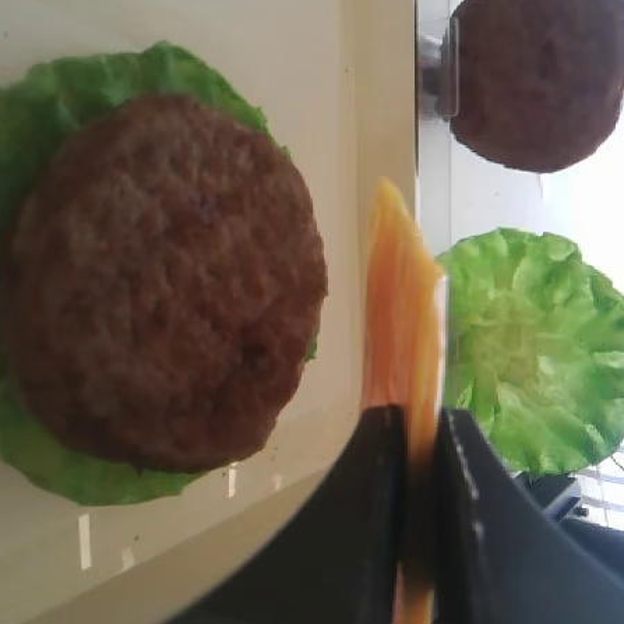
Planning a pinch grasp on the patty at <162, 288>: how wide is it? Round it.
Answer:
0.08 m.
At what distance from the camera does the patty at <162, 288> appear? Round it.
Answer:
0.16 m.
